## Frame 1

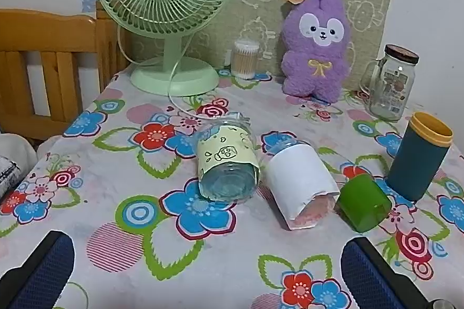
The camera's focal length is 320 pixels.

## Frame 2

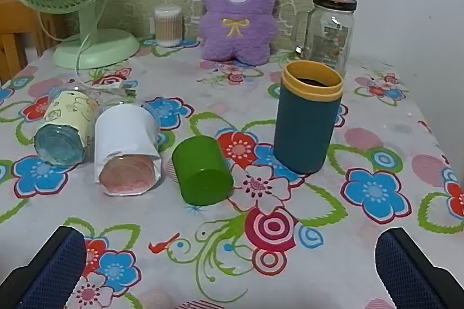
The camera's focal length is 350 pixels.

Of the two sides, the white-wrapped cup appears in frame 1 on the right.
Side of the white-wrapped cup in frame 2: left.
